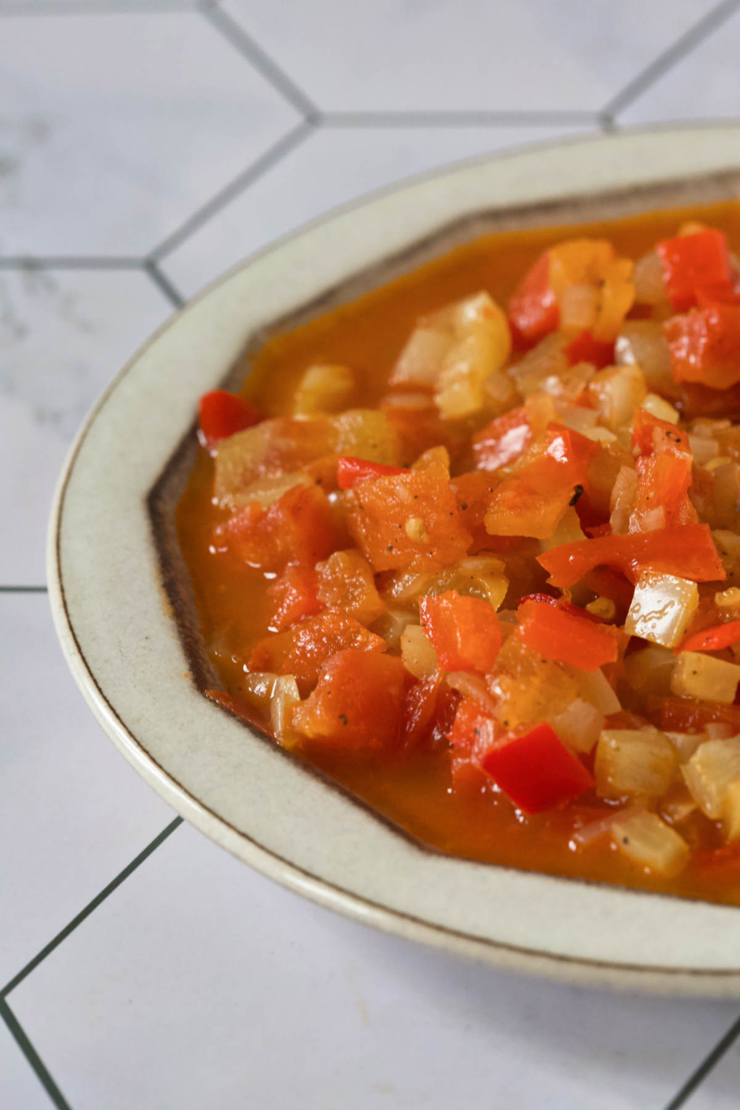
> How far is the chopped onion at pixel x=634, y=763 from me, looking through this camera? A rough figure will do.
31 cm
